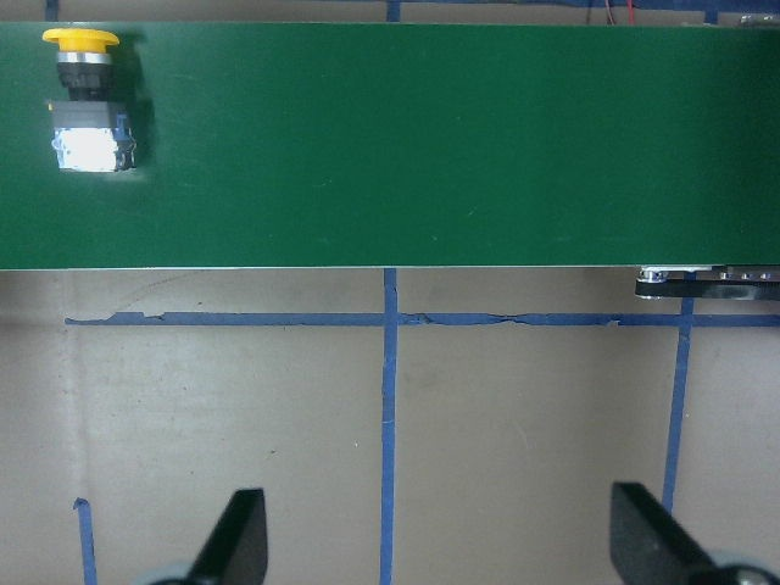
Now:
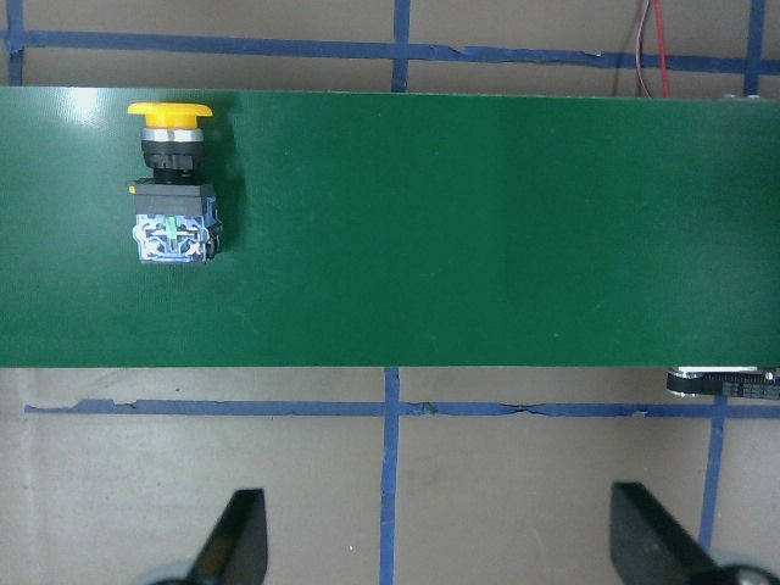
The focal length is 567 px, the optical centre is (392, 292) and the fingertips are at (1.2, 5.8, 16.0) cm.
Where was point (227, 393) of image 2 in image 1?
[244, 305]
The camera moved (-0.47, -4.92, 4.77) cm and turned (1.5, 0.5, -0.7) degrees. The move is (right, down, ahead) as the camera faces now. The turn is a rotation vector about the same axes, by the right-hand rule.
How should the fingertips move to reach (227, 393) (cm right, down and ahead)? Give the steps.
In image 1: (244, 305)
Lens distortion: small
Without the rotation = (244, 305) rotated by (-1.5, -0.5, 0.7) degrees = (238, 318)
Disparity in y = 318 - 393 = -75 px
Pixels from centre = 318 - 292 = 26 px
Depth = (focal length · move down - pixels from centre · move ahead) / disparity = (567 · (-4.92) - 26 · 4.77) / (-75) = (-2789.64 - 124.02) / (-75) = -2913.66 / (-75) = 38.8 cm
Right of the camera = (x - centre x) · depth / focal length = (227 - 392) · 38.8 / 567 = -11.3 cm
Down from the camera = (y - centre y) · depth / focal length = (393 - 292) · 38.8 / 567 = 6.9 cm
Offset = (right, down, depth) - fingertips = (-11.3, 6.9, 38.8) - (1.2, 5.8, 16.0) = (-12.5, 1.1, 22.8) cm
Between the fingers? no
